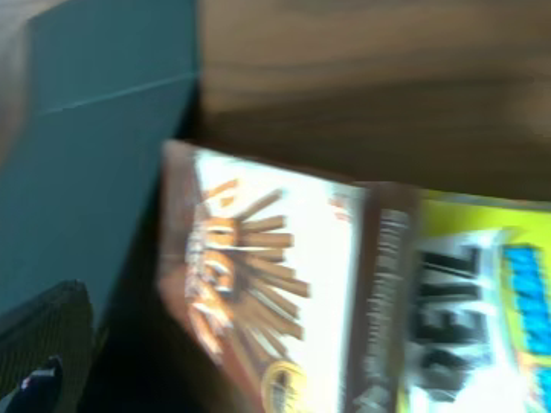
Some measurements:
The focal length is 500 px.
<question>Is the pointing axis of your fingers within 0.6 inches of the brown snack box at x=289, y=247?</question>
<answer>no</answer>
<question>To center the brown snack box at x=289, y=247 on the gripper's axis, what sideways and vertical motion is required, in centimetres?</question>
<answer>1.2 centimetres left, 2.5 centimetres down</answer>
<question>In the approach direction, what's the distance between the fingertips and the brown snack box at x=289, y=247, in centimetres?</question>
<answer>5.5 centimetres</answer>
